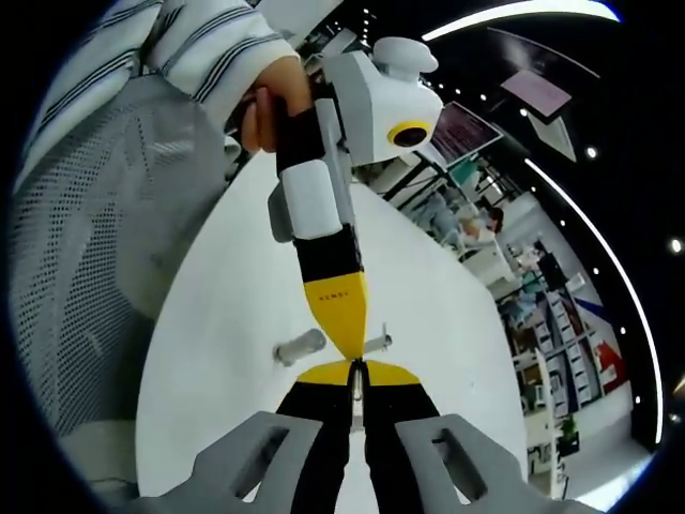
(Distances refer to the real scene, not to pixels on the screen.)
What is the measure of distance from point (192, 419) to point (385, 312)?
12.15 inches

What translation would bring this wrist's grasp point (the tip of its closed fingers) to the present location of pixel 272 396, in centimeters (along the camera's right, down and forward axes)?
(-8.0, 6.5, 5.1)

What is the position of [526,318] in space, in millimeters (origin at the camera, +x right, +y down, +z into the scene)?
(3315, 1088, 3329)

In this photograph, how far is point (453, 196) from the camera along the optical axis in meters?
2.586

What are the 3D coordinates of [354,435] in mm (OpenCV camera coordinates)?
(2, 195, 201)

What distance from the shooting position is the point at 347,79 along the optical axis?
0.280 ft

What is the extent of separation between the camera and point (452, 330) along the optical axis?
0.490 metres

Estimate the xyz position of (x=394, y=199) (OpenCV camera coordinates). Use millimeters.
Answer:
(395, -594, 2094)

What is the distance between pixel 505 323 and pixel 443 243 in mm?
2748

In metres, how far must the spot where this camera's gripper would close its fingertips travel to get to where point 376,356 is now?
0.181

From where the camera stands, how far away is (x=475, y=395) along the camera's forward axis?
0.415 m

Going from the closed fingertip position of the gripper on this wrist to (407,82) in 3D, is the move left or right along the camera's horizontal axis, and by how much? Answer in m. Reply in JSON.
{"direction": "right", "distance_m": 0.025}

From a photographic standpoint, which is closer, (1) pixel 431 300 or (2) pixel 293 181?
(2) pixel 293 181

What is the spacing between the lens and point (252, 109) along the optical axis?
10.6 centimetres

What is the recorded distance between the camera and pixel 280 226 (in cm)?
11.1

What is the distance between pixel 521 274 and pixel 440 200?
9.031 ft

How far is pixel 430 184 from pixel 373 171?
0.721 m

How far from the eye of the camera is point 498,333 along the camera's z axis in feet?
2.586

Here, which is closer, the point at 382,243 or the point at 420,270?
the point at 382,243

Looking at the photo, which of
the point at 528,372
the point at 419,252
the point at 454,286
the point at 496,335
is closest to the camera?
the point at 419,252

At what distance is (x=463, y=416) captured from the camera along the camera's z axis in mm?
344

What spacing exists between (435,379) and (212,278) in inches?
14.87

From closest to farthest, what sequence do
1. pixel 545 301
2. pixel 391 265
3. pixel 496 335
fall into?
1. pixel 391 265
2. pixel 496 335
3. pixel 545 301

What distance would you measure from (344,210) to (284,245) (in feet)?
0.714

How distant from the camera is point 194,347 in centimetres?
15.2

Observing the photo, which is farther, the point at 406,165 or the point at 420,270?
the point at 406,165

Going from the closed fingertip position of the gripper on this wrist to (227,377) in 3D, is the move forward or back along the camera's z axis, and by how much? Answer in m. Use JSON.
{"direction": "forward", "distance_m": 0.033}
